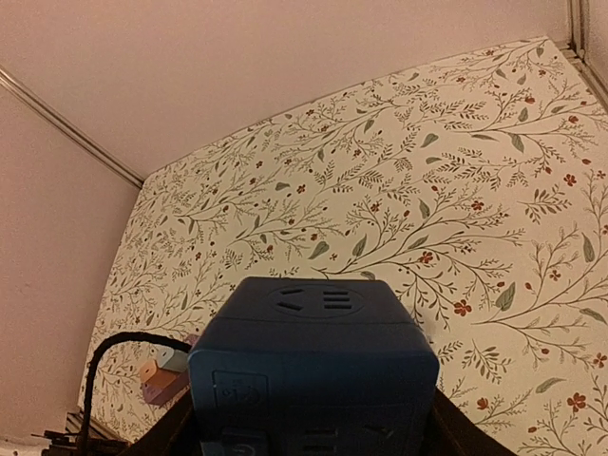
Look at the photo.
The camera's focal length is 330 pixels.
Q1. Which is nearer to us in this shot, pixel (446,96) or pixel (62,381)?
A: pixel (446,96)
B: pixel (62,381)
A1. A

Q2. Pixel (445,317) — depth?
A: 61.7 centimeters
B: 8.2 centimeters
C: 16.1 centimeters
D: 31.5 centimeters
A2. D

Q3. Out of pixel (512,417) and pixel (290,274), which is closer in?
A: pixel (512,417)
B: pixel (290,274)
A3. A

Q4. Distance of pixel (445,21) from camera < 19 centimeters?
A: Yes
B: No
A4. B

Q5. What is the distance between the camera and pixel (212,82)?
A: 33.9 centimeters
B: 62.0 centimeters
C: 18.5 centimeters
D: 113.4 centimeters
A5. B

